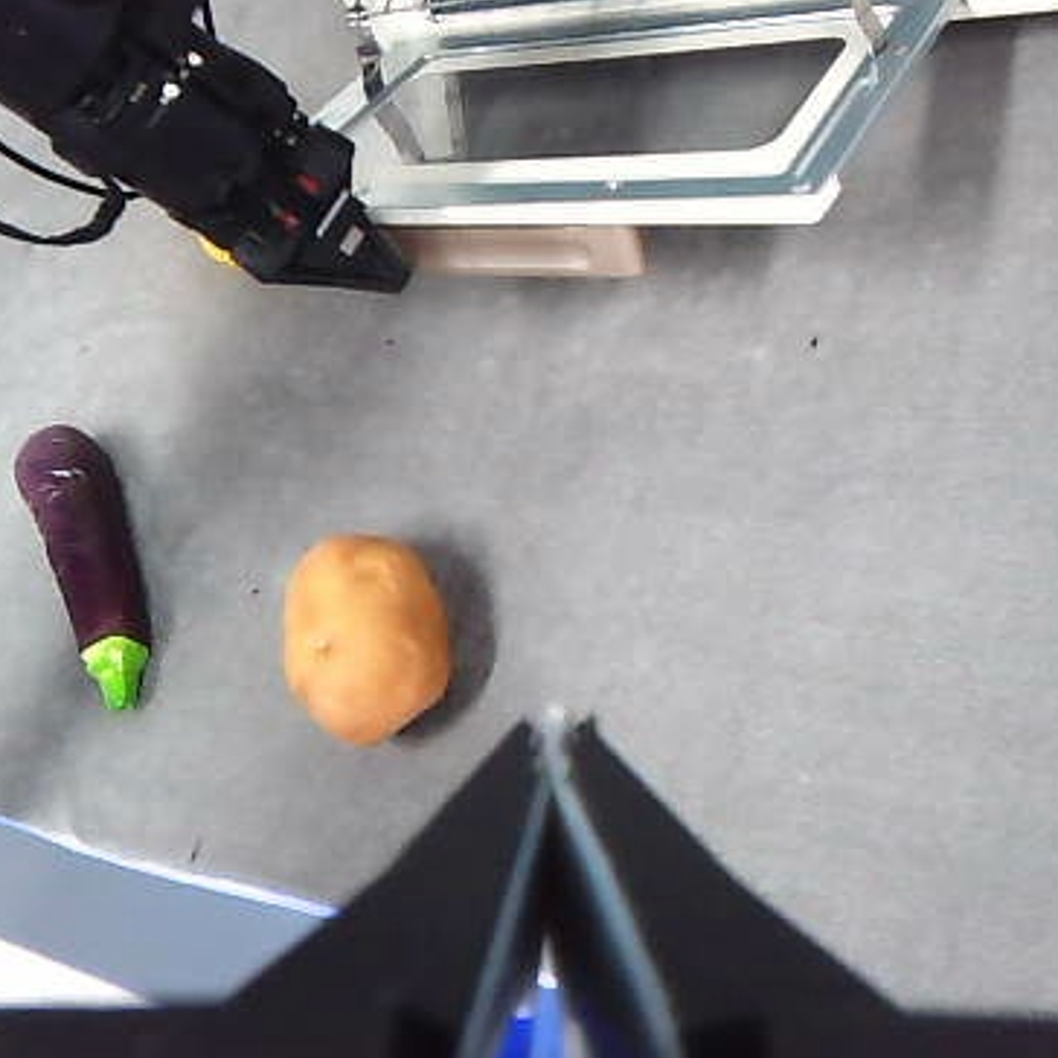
nearest to cam (the oven door at 890,77|the purple eggplant at 85,568)	The oven door
width of the purple eggplant at 85,568	1.5 inches
measured distance the oven door at 890,77 to the potato at 370,637	11.3 inches
spatial distance the purple eggplant at 85,568 to the beige handle at 515,248	9.9 inches
